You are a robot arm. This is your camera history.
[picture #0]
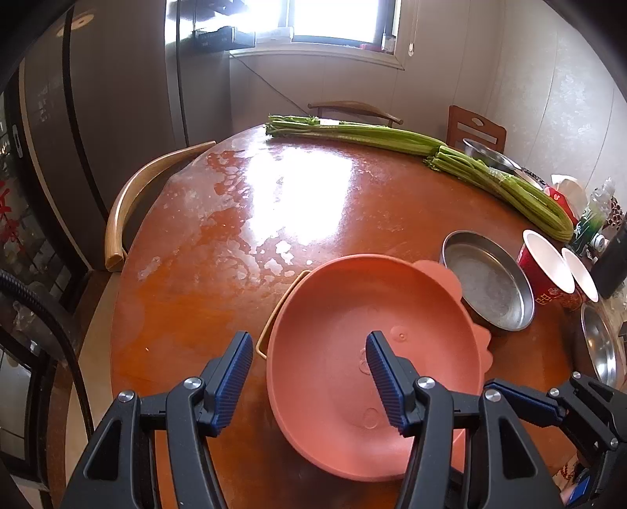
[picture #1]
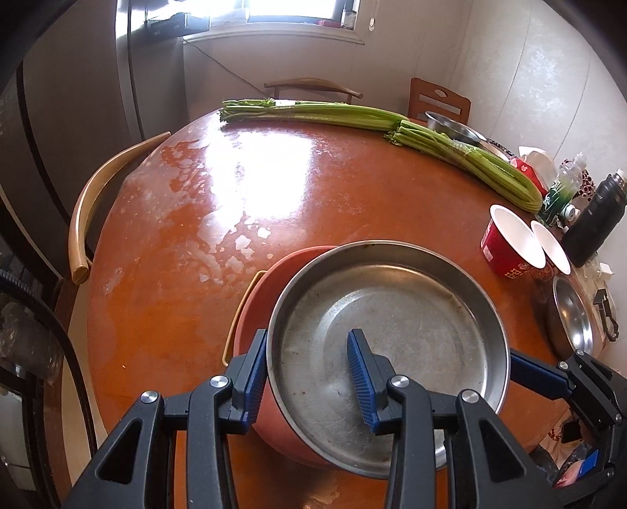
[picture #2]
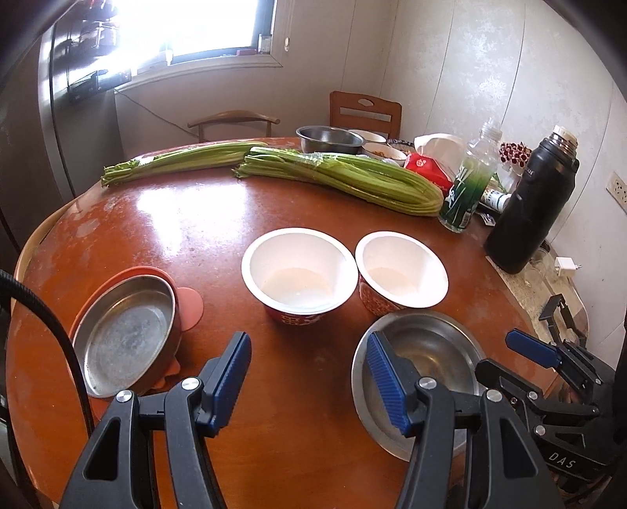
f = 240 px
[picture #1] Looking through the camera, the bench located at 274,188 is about 0.279 m away.
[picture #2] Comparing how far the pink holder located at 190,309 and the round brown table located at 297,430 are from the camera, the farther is the pink holder.
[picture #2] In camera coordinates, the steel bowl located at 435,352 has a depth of 0.216 m.
